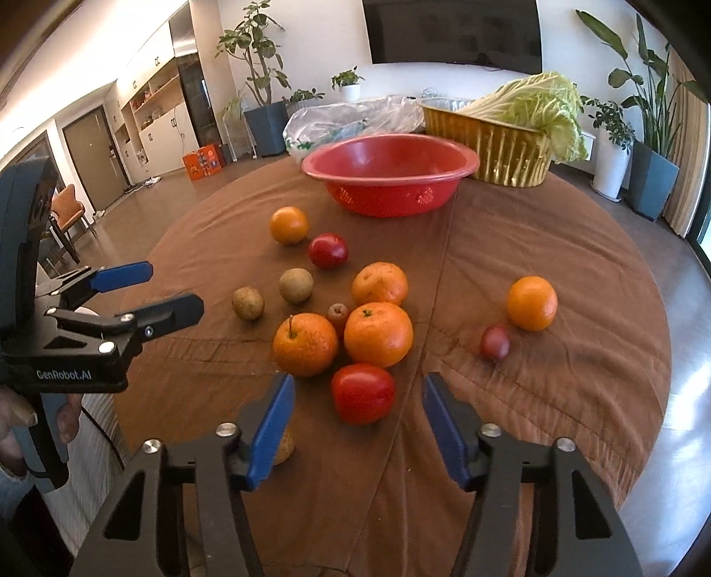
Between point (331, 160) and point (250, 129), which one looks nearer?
point (331, 160)

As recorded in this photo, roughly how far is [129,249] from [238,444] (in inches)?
98.27

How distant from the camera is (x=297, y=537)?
0.095 meters

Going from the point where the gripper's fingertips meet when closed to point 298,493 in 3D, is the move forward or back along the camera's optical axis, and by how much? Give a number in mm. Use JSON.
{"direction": "back", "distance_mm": 18}

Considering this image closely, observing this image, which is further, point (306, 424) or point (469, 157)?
point (469, 157)

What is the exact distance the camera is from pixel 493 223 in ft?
0.814

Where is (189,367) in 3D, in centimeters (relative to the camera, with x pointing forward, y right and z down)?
(17.2, -12.4, 4.4)

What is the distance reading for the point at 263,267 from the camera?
0.240 meters

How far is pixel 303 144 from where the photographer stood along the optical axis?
338 millimetres

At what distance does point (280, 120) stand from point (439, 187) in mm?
2513

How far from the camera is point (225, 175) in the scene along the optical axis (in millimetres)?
2168

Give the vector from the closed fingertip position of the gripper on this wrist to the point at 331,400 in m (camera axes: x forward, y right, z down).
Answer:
(0.017, -0.015, 0.015)

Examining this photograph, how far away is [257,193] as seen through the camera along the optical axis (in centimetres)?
37.8

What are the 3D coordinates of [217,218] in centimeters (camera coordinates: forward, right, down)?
(34.2, -20.2, -13.0)

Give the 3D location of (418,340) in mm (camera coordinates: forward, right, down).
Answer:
(165, 39, 20)

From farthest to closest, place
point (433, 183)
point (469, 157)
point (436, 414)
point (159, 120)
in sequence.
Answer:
point (159, 120) → point (469, 157) → point (433, 183) → point (436, 414)

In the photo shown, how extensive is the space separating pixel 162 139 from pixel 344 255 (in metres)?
4.314

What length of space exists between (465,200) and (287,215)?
0.666ft

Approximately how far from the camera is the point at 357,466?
0.119 m

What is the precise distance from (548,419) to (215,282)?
28.4 cm

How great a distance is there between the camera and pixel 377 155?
332mm

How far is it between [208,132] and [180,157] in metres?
0.809

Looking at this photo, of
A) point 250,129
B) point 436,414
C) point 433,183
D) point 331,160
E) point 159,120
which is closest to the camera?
point 436,414

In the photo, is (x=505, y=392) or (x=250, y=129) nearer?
(x=505, y=392)

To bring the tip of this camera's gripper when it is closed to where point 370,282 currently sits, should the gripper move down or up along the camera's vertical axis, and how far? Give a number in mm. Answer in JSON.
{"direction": "up", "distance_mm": 53}

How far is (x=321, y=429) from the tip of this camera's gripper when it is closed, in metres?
0.035

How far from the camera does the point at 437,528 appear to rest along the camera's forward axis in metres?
0.091
